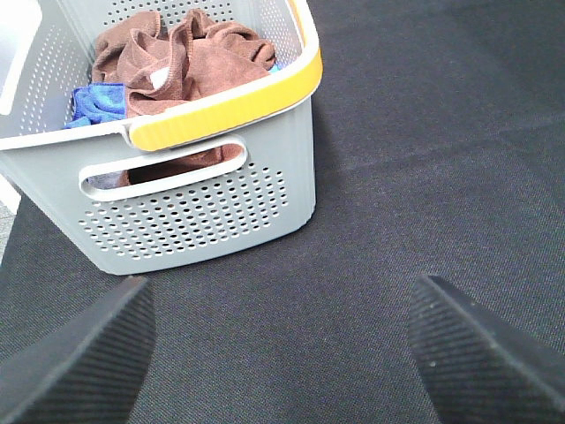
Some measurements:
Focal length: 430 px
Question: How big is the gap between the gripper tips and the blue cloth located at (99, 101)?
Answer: Roughly 434 mm

